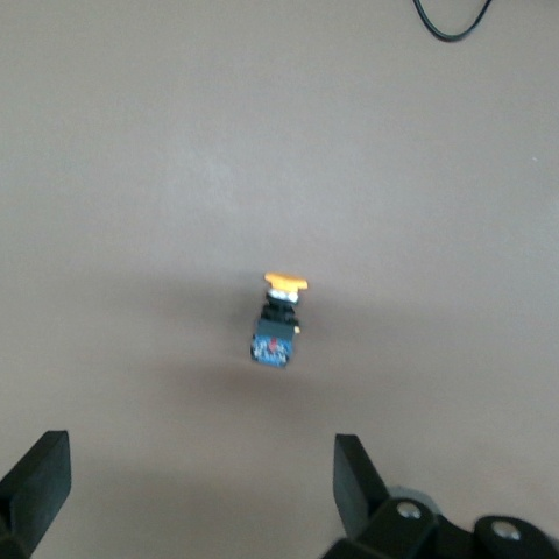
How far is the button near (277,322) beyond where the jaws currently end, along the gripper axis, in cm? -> 23.8 cm.
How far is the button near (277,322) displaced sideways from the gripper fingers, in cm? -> Right by 5.0 cm.
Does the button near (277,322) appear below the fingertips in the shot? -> No.
